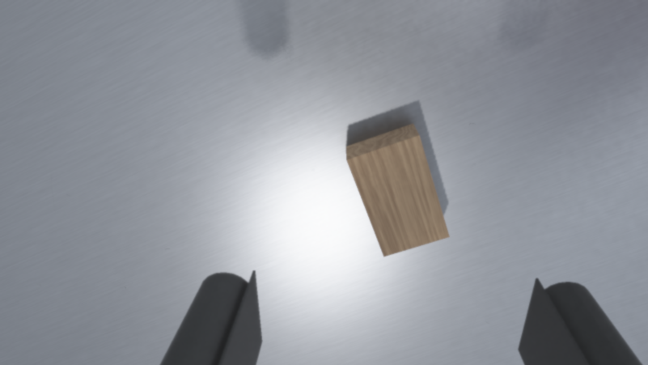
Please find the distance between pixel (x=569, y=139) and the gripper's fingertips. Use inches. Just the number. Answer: 4.9
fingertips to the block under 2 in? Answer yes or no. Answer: no
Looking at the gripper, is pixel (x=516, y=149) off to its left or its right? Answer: right
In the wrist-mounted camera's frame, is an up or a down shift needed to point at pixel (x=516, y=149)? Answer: up
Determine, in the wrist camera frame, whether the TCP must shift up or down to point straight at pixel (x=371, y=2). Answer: up
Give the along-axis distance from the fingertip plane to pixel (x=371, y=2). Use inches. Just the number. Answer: 3.6
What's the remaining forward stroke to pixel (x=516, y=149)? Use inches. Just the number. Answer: 3.7
